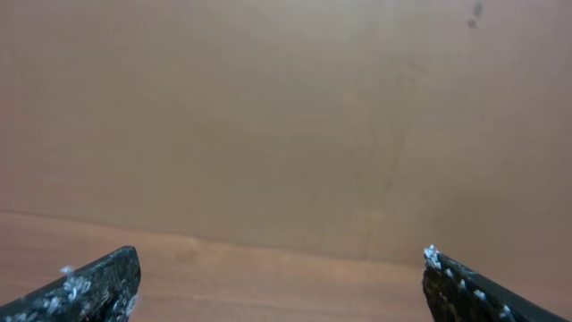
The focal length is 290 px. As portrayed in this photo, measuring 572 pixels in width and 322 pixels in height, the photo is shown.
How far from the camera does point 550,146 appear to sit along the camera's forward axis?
0.63 meters

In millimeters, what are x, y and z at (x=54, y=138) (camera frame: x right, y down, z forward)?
(-437, -45, 542)

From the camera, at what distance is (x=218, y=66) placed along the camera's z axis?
0.53 meters

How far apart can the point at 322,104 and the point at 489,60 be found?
1.104 feet

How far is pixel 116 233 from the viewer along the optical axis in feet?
1.91

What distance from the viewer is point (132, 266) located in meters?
0.09

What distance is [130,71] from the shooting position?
517mm

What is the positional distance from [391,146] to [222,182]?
353mm

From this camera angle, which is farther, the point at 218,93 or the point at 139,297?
the point at 218,93

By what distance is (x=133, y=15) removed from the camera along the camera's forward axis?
19.31 inches

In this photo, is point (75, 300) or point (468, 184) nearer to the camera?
point (75, 300)

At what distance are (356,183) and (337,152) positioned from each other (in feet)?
0.27

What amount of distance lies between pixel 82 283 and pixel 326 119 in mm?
532

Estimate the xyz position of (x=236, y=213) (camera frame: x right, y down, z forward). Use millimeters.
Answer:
(-107, 109, 617)

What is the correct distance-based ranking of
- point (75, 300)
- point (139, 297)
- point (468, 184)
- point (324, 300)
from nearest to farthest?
point (75, 300) → point (139, 297) → point (324, 300) → point (468, 184)

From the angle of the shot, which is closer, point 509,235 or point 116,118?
point 116,118

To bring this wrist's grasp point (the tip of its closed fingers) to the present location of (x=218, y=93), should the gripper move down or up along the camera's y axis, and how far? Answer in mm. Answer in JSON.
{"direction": "up", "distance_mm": 161}

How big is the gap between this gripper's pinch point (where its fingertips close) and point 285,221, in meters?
0.55

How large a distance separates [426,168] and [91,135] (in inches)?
26.70

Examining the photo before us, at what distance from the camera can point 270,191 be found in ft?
2.00

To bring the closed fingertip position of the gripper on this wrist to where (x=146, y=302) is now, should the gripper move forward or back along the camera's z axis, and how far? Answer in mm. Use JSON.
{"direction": "forward", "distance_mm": 346}

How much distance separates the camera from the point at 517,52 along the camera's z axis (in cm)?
55.7

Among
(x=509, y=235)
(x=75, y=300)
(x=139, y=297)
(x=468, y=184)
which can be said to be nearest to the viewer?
(x=75, y=300)

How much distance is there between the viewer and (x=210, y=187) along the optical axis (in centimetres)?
59.5

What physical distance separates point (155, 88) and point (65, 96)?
0.16 meters

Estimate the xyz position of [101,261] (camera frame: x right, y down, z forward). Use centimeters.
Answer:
(-5.0, 2.7, 7.7)

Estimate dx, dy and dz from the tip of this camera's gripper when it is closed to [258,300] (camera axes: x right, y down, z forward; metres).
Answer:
(-0.047, 0.202, 0.399)
